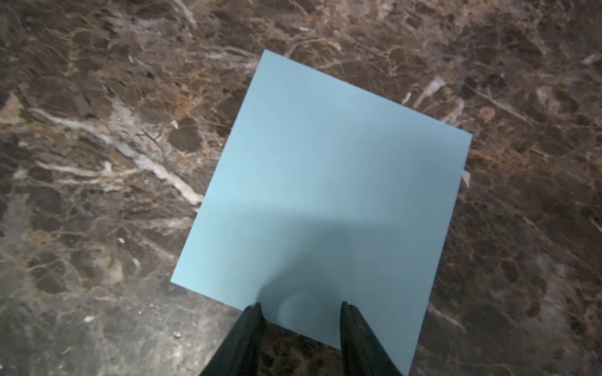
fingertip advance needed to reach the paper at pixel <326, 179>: 0.037 m.
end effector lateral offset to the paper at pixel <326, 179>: 0.014 m right.
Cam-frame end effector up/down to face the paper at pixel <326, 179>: Up.
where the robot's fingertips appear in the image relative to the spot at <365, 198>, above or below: Below.
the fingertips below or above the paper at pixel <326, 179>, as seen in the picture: Below.
